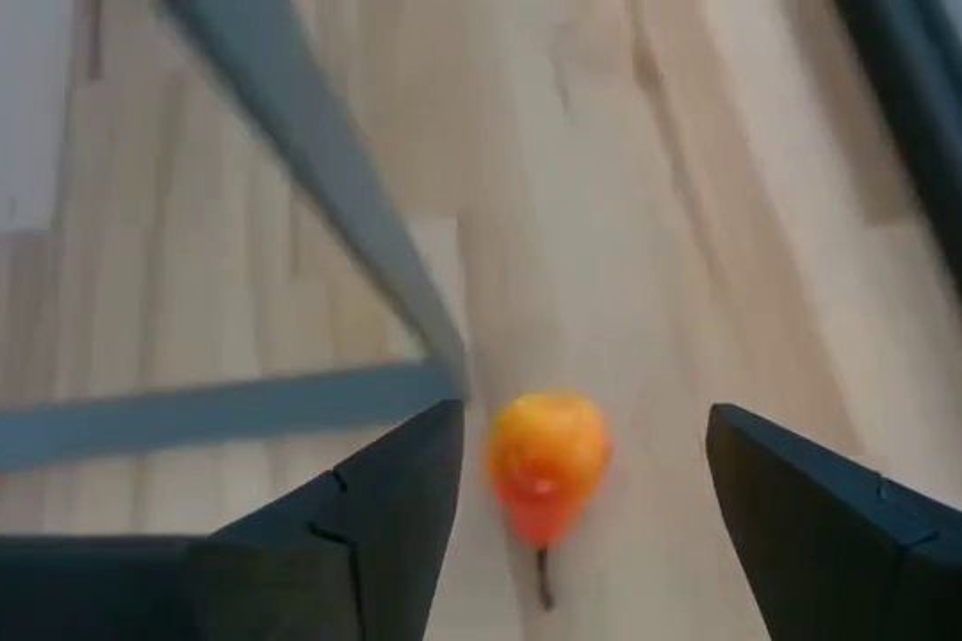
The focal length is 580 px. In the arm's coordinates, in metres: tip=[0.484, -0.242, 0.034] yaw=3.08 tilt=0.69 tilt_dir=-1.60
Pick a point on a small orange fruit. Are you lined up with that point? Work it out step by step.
Small orange fruit: pixel (547, 465)
Going straight down, the gripper lands at: (593, 433)
Gap right in the image ≈ -0.010 m
Gap up in the image ≈ -0.007 m
Image right, in the arm's axes = (cos(yaw), sin(yaw)) = (cos(3.08), sin(3.08)) = (-0.998, 0.062)
Image up, in the arm's axes = (-sin(yaw), cos(yaw)) = (-0.062, -0.998)
Move = gap right * image right + gap up * image up = -0.010 * (-0.998, 0.062) + (-0.007) * (-0.062, -0.998) = (0.010, 0.006) m
Target = tip + move = (0.484, -0.242) + (0.010, 0.006) = (0.494, -0.236) m
Length of the move = sqrt(0.010^2 + 0.006^2) = 0.012 m
Lined up (within 0.02 m)? 0.012 < 0.02, so yes
